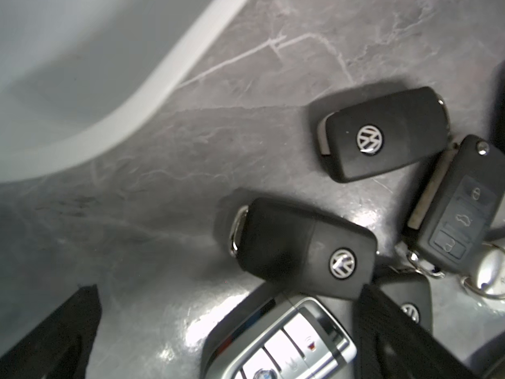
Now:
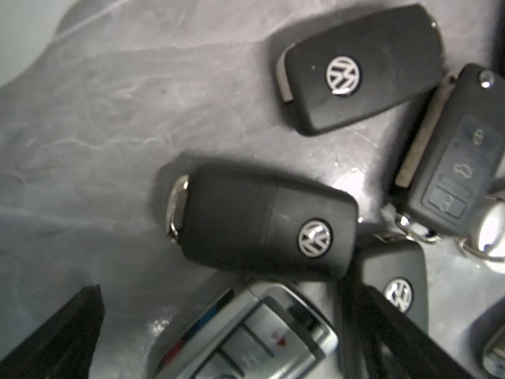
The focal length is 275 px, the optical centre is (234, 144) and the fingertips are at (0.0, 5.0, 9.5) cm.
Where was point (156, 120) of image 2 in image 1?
[224, 160]
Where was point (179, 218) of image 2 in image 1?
[238, 238]
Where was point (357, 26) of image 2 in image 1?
[381, 103]
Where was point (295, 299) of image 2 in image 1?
[324, 312]
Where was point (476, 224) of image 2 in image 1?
[475, 265]
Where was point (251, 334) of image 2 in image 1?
[288, 336]
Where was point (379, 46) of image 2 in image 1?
[398, 118]
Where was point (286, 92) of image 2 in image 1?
[324, 148]
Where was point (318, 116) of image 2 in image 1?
[349, 168]
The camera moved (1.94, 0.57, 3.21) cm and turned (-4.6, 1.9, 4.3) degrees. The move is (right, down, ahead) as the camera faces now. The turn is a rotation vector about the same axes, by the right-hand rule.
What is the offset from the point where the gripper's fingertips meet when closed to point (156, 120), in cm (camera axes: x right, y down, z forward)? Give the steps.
Same point in image 1: (224, 160)
Lens distortion: small
With the camera's turn undone = (224, 160) rotated by (4.6, -1.9, -4.3) degrees = (215, 139)
Disparity in x = 215 - 156 = 59 px
Pixels from centre = 215 - 234 = -19 px
Depth = (focal length * move right - pixels from centre * move ahead) / disparity = (275 * 1.94 - (-19) * 3.21) / 59 = (533.5 - (-60.99)) / 59 = 594.49 / 59 = 10.1 cm
Right of the camera = (x - centre x) * depth / focal length = (156 - 234) * 10.1 / 275 = -2.9 cm
Down from the camera = (y - centre y) * depth / focal length = (120 - 144) * 10.1 / 275 = -0.9 cm
Offset = (right, down, depth) - fingertips = (-2.9, -0.9, 10.1) - (0.0, 5.0, 9.5) = (-2.9, -5.9, 0.6) cm
Is that point where the fingertips would close? no
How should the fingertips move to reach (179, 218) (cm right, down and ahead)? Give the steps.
Same point in image 1: (238, 238)
Lens distortion: small
With the camera's turn undone = (238, 238) rotated by (4.6, -1.9, -4.3) degrees = (235, 214)
Disparity in x = 235 - 179 = 56 px
Pixels from centre = 235 - 234 = 1 px
Depth = (focal length * move right - pixels from centre * move ahead) / disparity = (275 * 1.94 - 1 * 3.21) / 56 = (533.5 - 3.21) / 56 = 530.29 / 56 = 9.5 cm
Right of the camera ≈ -1.9 cm
Down from the camera ≈ 2.4 cm
Offset = (right, down, depth) - fingertips = (-1.9, 2.4, 9.5) - (0.0, 5.0, 9.5) = (-1.9, -2.6, 0.0) cm
Is that point where the fingertips would close? no
